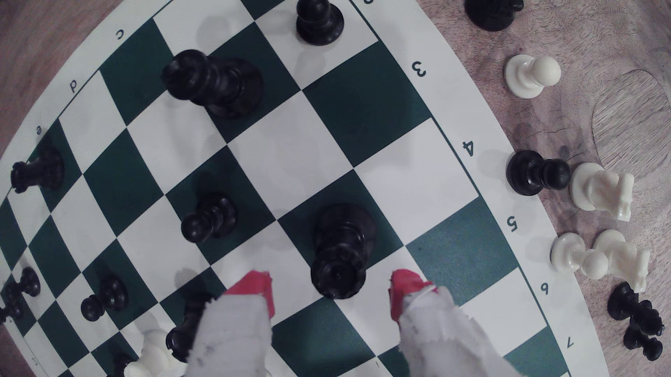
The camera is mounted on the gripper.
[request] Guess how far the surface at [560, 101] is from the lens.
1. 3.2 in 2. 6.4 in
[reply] 2
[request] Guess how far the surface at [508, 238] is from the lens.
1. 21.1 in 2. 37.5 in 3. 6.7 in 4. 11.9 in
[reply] 3
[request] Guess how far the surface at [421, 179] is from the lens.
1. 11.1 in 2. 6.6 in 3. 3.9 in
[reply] 2
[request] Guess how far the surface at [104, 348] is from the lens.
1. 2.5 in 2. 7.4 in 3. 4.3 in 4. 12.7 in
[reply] 2
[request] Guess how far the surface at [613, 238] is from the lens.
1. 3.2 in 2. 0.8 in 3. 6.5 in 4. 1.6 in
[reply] 3
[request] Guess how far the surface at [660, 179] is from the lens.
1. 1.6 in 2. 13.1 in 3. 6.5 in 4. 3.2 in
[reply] 3
